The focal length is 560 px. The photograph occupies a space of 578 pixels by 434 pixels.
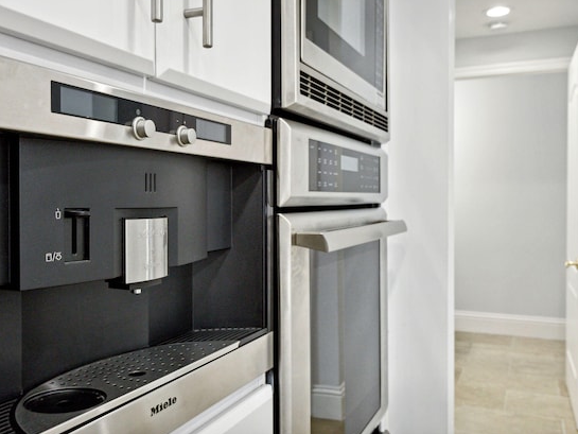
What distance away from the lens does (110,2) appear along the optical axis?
0.58m

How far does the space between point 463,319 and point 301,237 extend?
437 cm

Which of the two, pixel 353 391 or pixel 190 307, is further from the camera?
pixel 353 391

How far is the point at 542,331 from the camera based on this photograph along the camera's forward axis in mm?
4720

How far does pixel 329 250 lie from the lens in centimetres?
92

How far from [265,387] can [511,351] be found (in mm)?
3906

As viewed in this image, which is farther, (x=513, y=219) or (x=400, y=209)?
(x=513, y=219)

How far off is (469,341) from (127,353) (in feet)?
14.1

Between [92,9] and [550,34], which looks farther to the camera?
[550,34]

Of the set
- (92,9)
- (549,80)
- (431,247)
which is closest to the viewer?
(92,9)

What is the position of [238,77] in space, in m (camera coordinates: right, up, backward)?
(-0.08, 0.21, -0.83)

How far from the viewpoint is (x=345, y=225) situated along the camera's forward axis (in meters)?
1.19

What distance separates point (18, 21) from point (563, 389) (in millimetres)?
3815

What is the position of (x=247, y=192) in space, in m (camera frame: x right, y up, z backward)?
(-0.07, 0.04, -0.93)

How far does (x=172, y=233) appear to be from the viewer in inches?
29.9

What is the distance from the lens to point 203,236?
84cm

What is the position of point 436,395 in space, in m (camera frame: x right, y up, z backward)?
(0.44, -0.53, -1.69)

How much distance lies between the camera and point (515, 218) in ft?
15.8

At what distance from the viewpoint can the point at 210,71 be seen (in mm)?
764

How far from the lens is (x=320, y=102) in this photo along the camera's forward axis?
41.4 inches

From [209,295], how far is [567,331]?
3.23 metres

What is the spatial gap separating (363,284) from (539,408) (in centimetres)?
244

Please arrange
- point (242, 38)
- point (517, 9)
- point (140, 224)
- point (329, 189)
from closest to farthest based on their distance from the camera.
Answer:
point (140, 224) → point (242, 38) → point (329, 189) → point (517, 9)
